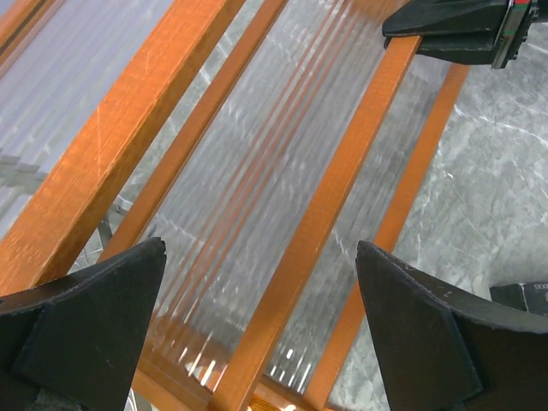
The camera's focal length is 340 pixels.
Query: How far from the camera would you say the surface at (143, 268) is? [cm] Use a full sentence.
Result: Looking through the camera, the surface at (143, 268) is about 12.6 centimetres away.
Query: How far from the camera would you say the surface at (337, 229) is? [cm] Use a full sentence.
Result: Looking through the camera, the surface at (337, 229) is about 39.0 centimetres away.
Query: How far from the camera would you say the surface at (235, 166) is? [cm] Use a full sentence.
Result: Looking through the camera, the surface at (235, 166) is about 42.7 centimetres away.
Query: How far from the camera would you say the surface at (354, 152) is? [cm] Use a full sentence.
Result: Looking through the camera, the surface at (354, 152) is about 23.1 centimetres away.
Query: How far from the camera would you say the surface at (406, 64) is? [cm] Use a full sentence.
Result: Looking through the camera, the surface at (406, 64) is about 25.0 centimetres away.
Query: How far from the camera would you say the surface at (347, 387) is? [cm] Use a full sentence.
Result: Looking through the camera, the surface at (347, 387) is about 34.0 centimetres away.
